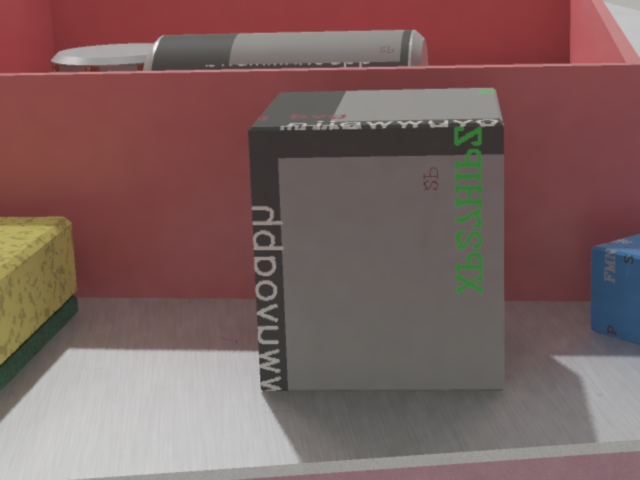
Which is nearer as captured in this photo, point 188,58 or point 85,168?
point 85,168

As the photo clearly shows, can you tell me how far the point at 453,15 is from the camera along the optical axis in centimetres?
101.1

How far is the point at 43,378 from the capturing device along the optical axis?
0.386 m

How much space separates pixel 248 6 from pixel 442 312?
27.74 inches

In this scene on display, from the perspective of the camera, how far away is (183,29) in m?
1.043

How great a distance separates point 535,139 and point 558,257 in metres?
0.039

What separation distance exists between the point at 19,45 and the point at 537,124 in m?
0.637

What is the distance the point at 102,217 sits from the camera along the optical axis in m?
0.456

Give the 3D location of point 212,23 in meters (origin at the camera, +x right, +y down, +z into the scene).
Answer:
(-0.081, -0.163, 1.038)

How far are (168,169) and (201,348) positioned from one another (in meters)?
0.070

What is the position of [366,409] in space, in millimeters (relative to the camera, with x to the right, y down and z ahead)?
(12, 43, 354)

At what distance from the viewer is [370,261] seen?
35.7 centimetres

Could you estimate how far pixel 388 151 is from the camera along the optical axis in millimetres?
350

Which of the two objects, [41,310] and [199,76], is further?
[199,76]

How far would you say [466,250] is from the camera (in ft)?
1.163

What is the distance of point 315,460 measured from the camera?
32.3 centimetres

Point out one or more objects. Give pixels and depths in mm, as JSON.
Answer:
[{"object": "box", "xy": [379, 240], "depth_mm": 356}]
